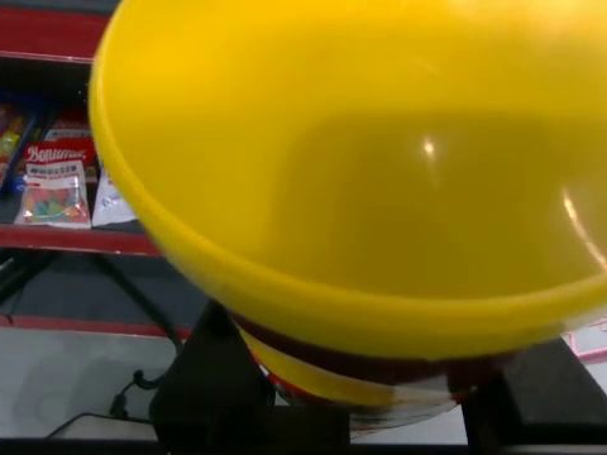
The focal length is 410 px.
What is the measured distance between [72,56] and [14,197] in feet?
1.635

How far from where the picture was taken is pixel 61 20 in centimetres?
37.6

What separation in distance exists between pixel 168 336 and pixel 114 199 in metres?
0.457

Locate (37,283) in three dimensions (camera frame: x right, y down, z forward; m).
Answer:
(-0.695, 0.148, 1.131)

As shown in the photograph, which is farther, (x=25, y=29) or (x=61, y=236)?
(x=61, y=236)

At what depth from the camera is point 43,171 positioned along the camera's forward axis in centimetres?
76.5

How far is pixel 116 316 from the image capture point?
1097mm

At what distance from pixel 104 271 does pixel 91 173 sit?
45.1cm

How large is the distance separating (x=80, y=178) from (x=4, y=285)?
0.543m

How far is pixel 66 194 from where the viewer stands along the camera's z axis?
75.8 centimetres

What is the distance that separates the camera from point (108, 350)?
1.143 metres

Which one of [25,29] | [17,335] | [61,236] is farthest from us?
[17,335]

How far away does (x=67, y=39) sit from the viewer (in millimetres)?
383

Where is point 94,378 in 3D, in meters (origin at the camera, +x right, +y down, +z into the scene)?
(-0.543, 0.394, 1.117)

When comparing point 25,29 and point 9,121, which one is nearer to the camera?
point 25,29

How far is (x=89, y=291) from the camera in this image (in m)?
1.121

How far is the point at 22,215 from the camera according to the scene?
0.755 meters

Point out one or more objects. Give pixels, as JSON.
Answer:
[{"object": "yellow-lidded maroon chip can", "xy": [414, 164]}]
